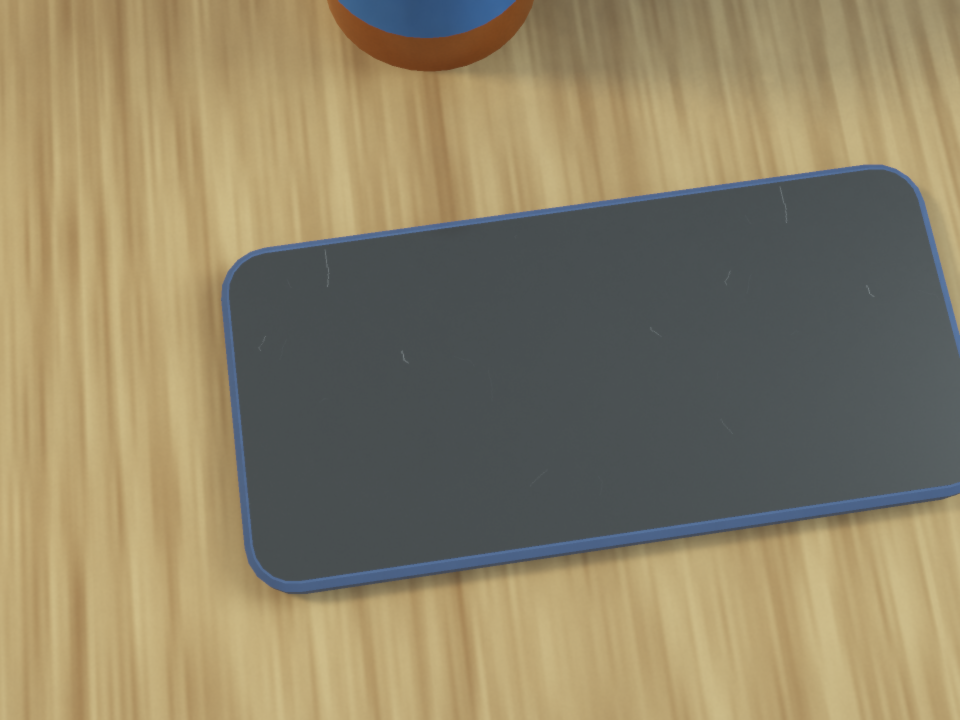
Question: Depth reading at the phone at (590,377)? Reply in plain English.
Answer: The camera sees the phone at (590,377) at a depth of 25.8 centimeters.

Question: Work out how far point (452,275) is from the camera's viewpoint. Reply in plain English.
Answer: By my estimate, point (452,275) is 26.4 centimeters from the camera.

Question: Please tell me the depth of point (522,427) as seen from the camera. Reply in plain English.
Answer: Relative to the camera, point (522,427) sits at a depth of 25.5 centimeters.

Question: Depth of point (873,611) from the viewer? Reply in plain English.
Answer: The photo places point (873,611) at a depth of 25.3 centimeters.

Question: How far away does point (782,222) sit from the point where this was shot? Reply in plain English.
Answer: The z-distance from the camera to point (782,222) is 26.7 centimeters.

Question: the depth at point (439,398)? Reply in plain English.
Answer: Point (439,398) sits 25.7 centimeters from the camera.

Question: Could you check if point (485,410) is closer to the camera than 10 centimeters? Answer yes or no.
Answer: No.

